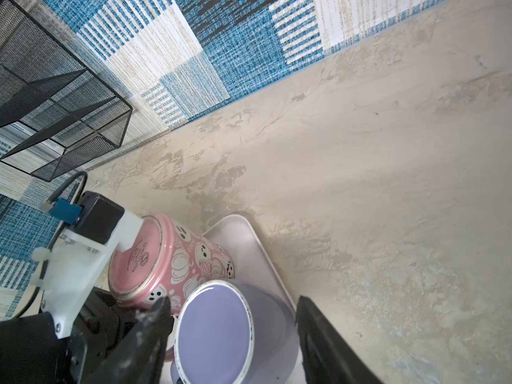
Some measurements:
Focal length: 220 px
What distance lies between the upside-down purple mug at x=215, y=336 and the tips of the gripper? (in cm) Round it. 9 cm
Tell me if the pink mug at x=176, y=263 is further right than the fingers. Return a boolean. false
With 4 cm more along my pointing direction, would I still be short of the pink mug at x=176, y=263? Return a boolean. true
